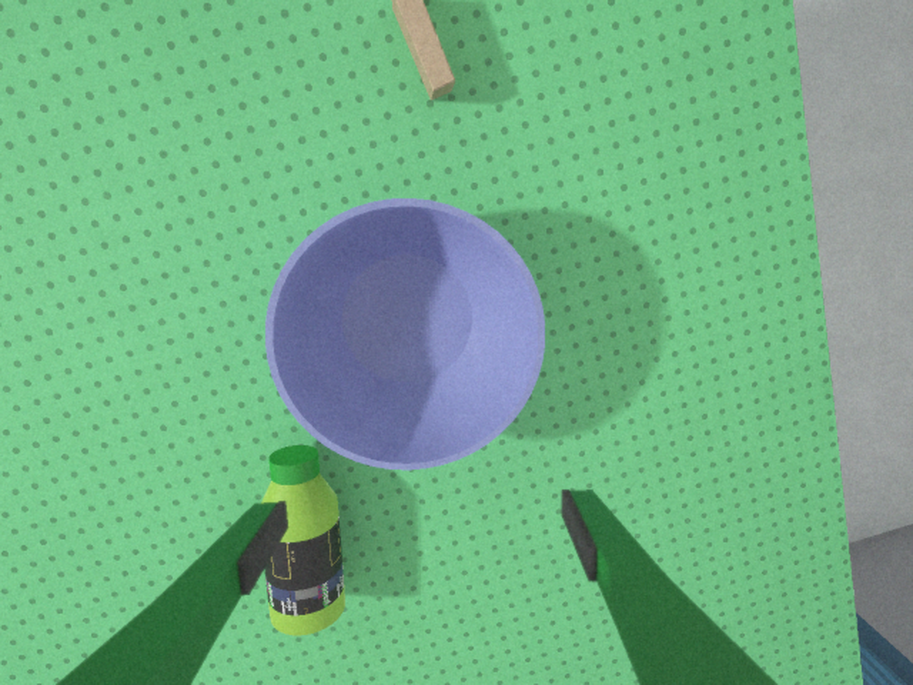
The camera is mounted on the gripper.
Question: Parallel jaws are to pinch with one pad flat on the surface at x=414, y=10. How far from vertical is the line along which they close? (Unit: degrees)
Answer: 0

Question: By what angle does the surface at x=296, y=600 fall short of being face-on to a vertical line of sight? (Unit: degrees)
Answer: 4

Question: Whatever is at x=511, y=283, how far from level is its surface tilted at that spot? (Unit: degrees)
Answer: 71

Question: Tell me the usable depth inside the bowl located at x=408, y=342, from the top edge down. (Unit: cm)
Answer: 5.9

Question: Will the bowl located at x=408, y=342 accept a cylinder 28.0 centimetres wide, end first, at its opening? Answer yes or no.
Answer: no

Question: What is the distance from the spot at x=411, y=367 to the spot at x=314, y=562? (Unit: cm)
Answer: 13.5

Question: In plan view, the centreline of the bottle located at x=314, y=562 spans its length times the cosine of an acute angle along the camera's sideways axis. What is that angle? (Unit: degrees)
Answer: 89

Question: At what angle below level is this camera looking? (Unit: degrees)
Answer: 75

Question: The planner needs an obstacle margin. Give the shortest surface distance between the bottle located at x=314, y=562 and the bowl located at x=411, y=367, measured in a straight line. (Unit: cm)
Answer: 3.2

